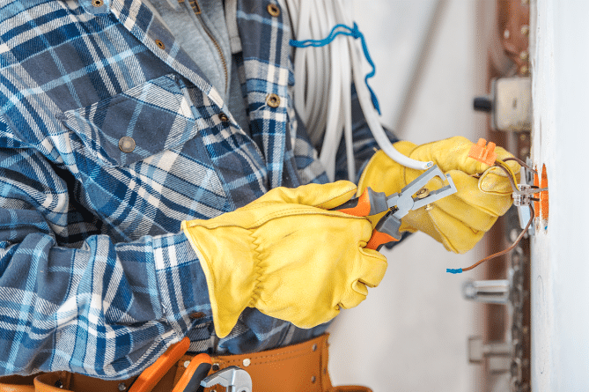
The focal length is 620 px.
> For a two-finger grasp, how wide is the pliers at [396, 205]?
7.1 cm
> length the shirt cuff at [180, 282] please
11.8 cm
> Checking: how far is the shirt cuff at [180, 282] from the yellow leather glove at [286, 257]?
12.6 cm
